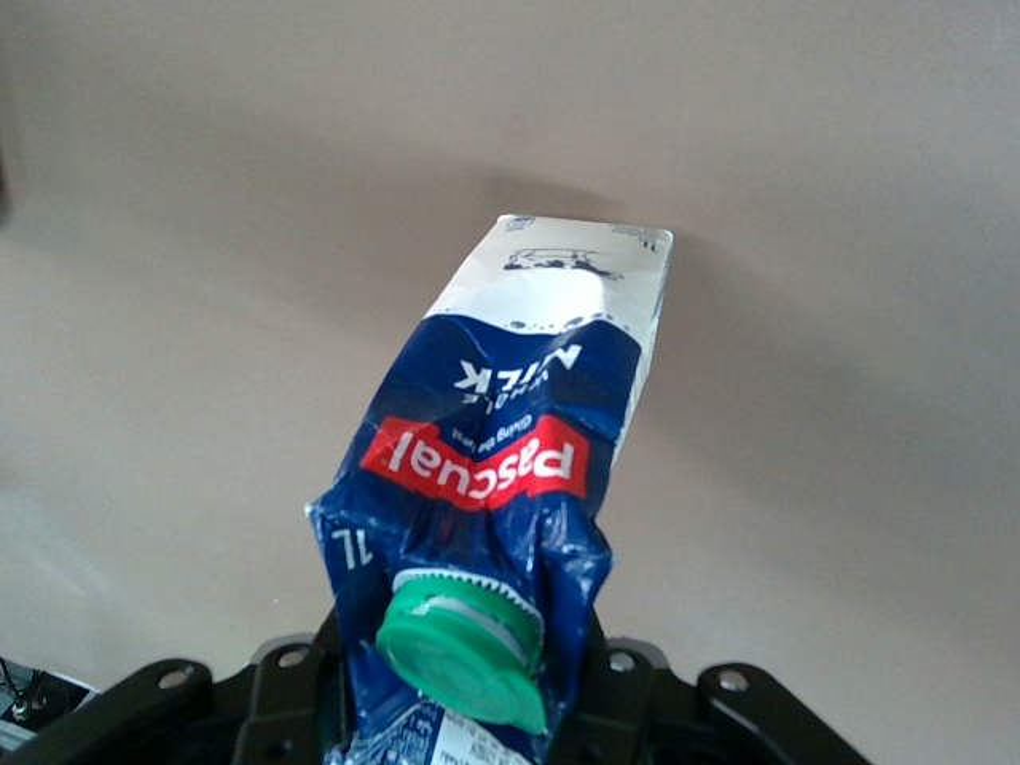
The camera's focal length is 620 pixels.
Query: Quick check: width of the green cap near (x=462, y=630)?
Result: around 1.2 in
